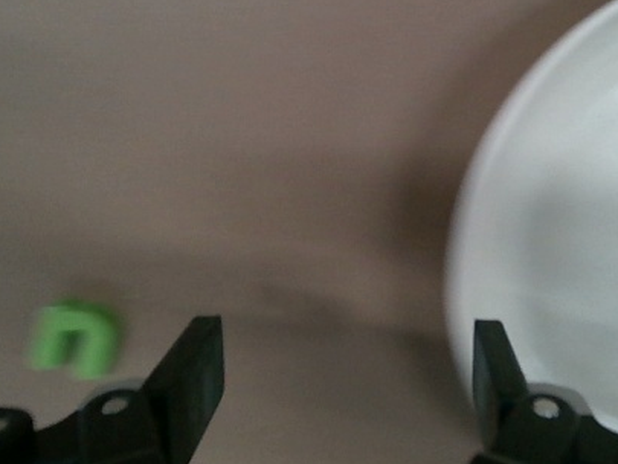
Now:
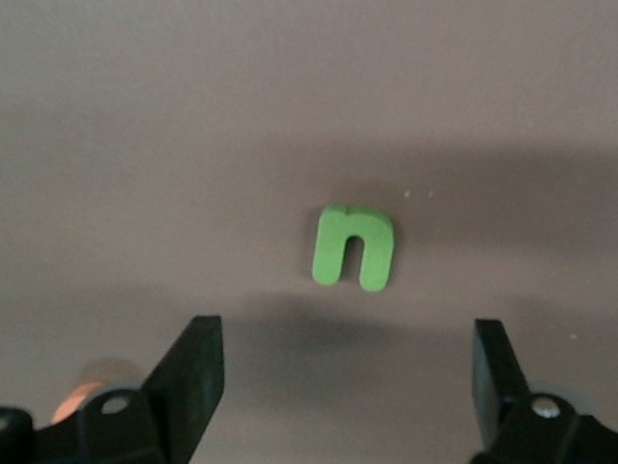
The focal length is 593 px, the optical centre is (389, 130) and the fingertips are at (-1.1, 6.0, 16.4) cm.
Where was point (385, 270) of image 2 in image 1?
[103, 363]
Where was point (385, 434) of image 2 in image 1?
out of view
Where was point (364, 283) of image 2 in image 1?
[77, 373]
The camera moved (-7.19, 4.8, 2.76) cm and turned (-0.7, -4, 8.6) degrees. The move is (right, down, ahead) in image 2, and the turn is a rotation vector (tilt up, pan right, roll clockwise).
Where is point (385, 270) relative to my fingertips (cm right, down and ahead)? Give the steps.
Match in image 1: (103, 363)
Lens distortion: small
Corrected for the turn = (103, 363) rotated by (0.7, 4, -8.6) degrees = (189, 384)
Shift in x = 189 - 385 = -196 px
Pixels from centre = 189 - 389 = -200 px
Depth = (focal length × move right - pixels from centre × move ahead) / shift = (593 × (-7.19) - (-200) × 2.76) / (-196) = (-4263.67 - (-552)) / (-196) = -3711.67 / (-196) = 18.9 cm
Right of the camera = (x - centre x) × depth / focal length = (385 - 389) × 18.9 / 593 = -0.1 cm
Down from the camera = (y - centre y) × depth / focal length = (270 - 130) × 18.9 / 593 = 4.5 cm
From the fingertips = (right, down, depth) - fingertips = (-0.1, 4.5, 18.9) - (-1.1, 6.0, 16.4) = (1.0, -1.5, 2.5) cm
Between the fingers? no
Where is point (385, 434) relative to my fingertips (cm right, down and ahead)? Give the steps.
Match in image 1: out of view, so can't triangulate
Estimated depth ≈ 19.6 cm
Right of the camera = (x - centre x) × depth / focal length = (385 - 389) × 19.6 / 593 = -0.1 cm
Down from the camera = (y - centre y) × depth / focal length = (434 - 130) × 19.6 / 593 = 10.0 cm
From the fingertips = (right, down, depth) - fingertips = (-0.1, 10.0, 19.6) - (-1.1, 6.0, 16.4) = (1.0, 4.0, 3.2) cm
Between the fingers? no
